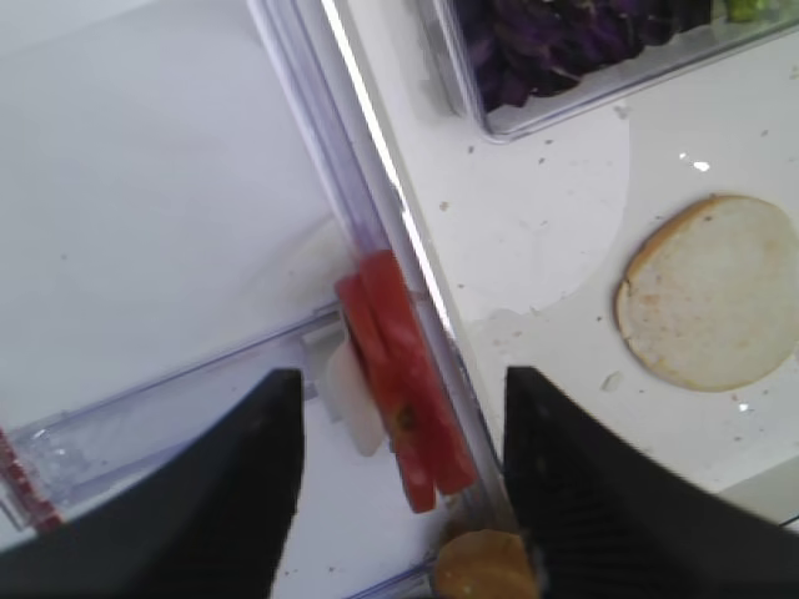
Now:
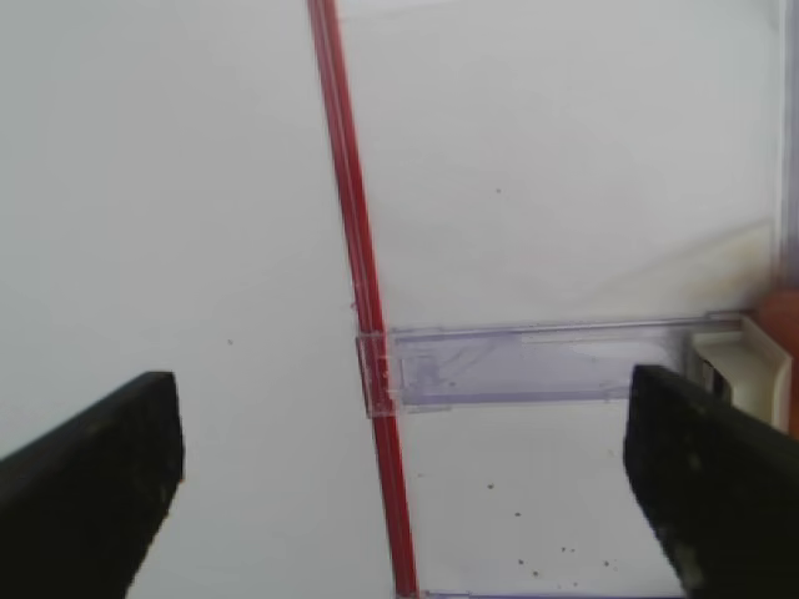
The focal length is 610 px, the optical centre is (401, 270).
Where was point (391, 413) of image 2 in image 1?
[49, 515]
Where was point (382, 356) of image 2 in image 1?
[11, 462]
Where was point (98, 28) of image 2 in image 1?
out of view
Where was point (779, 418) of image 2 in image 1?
[364, 395]
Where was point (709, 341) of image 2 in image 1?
[316, 338]
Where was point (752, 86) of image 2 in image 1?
[262, 98]
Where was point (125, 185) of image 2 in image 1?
out of view
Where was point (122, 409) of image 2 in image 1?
on the gripper
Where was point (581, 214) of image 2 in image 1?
[157, 255]
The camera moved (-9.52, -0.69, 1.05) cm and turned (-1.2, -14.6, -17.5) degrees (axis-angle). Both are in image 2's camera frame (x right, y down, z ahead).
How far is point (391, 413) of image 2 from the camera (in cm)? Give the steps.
Match in image 1: (49, 515)
Lens distortion: small
Without the rotation = (49, 515) rotated by (1.2, 14.6, 17.5) degrees = (186, 393)
Shift in x = 186 - 391 = -205 px
Pixels from centre = 186 - 401 = -215 px
Depth = (focal length × move right - pixels from centre × move ahead) / shift = (610 × (-9.52) - (-215) × 1.05) / (-205) = (-5807.2 - (-225.75)) / (-205) = -5581.45 / (-205) = 27.2 cm
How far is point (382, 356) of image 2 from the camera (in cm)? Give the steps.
Match in image 1: (11, 462)
Lens distortion: small
Without the rotation = (11, 462) rotated by (1.2, 14.6, 17.5) degrees = (171, 337)
Shift in x = 171 - 382 = -211 px
Pixels from centre = 171 - 401 = -230 px
Depth = (focal length × move right - pixels from centre × move ahead) / shift = (610 × (-9.52) - (-230) × 1.05) / (-211) = (-5807.2 - (-241.5)) / (-211) = -5565.7 / (-211) = 26.4 cm
